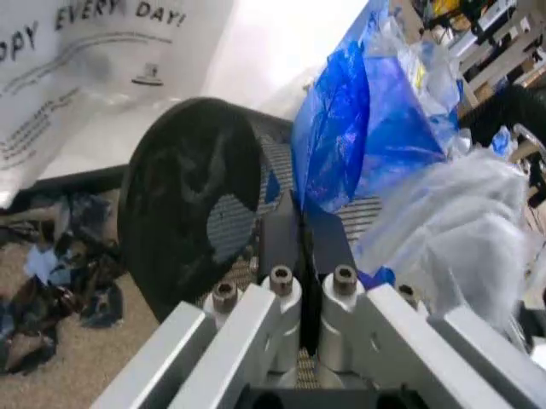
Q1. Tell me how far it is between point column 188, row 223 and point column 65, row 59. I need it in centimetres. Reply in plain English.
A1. The distance is about 16.1 cm.

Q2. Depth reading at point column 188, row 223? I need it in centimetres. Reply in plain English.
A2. 31.6 cm from the camera.

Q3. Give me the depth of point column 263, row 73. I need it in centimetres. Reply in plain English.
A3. Estimated at 49.8 cm.

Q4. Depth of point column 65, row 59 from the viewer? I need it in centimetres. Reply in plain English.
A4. The depth is 24.4 cm.

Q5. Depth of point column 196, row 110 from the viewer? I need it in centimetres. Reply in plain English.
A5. It's 28.6 cm away.

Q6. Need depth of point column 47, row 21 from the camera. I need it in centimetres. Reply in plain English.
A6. That's 20.8 cm.

